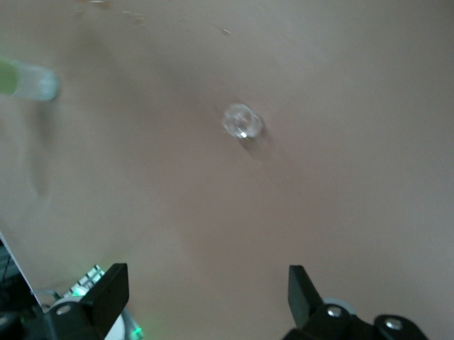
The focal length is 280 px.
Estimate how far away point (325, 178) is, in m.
0.432
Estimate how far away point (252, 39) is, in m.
0.455
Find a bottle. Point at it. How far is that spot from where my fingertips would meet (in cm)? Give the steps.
Where the fingertips would meet: pixel (210, 271), depth ≈ 16.4 cm
Bottle: pixel (28, 79), depth ≈ 57.7 cm
Forward = object depth - fingertip depth = 57.7 - 16.4 = 41.3 cm
Right of the fingertips ≈ -41.4 cm
Down from the fingertips ≈ -25.4 cm
Distance = √(forward² + right² + down²) = √(41.3² + (-41.4)² + (-25.4)²) = 63.8 cm
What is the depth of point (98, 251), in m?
0.639
